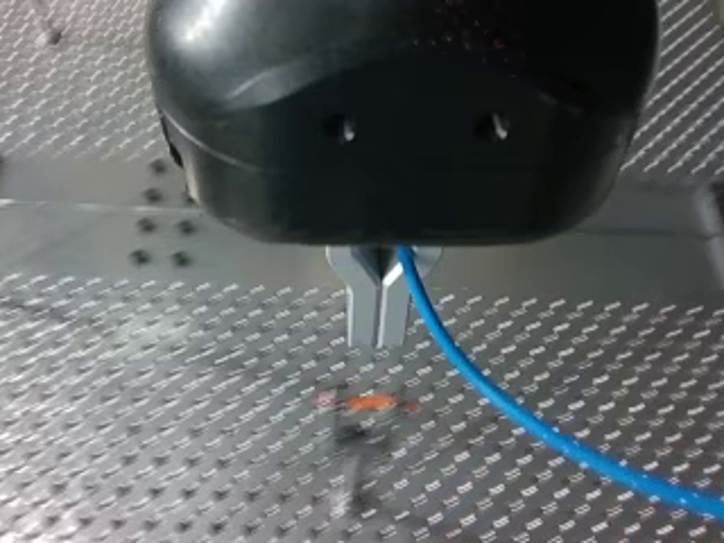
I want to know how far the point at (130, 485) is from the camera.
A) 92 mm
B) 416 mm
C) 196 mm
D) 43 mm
B
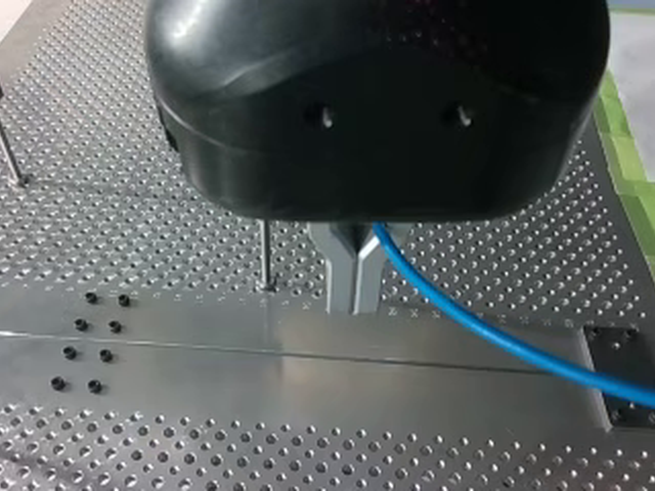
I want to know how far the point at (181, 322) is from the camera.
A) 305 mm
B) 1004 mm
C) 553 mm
C
